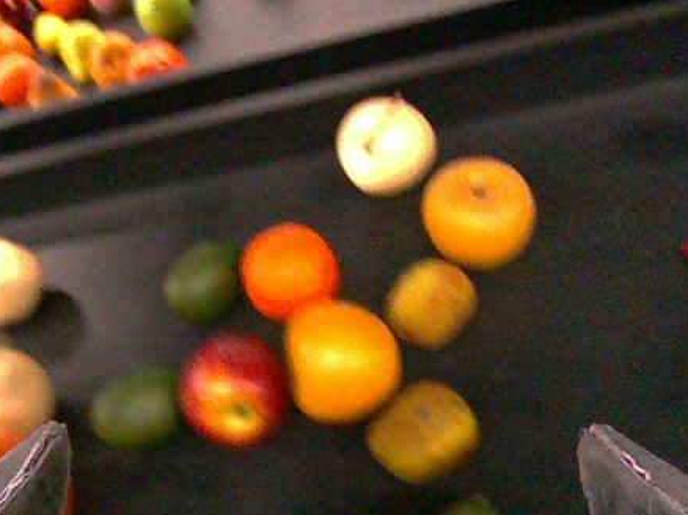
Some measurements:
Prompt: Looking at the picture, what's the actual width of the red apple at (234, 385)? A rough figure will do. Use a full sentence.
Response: For the red apple at (234, 385), the width is 78 mm.

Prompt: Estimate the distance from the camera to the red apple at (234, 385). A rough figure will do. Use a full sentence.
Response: The red apple at (234, 385) is at a depth of 427 mm.

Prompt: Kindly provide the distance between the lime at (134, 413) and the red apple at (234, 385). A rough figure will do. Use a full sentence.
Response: Between the lime at (134, 413) and the red apple at (234, 385), the distance is 86 mm.

